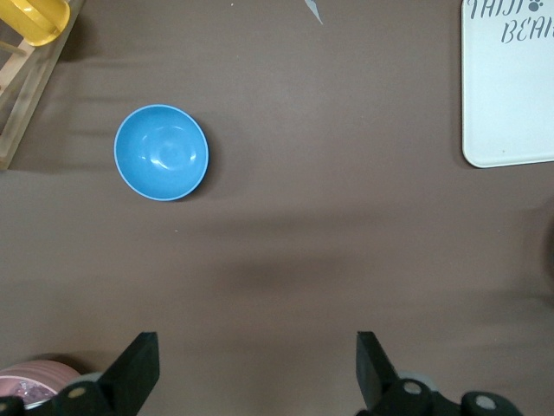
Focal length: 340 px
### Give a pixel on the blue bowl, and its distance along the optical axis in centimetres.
[162, 152], 51.4 centimetres

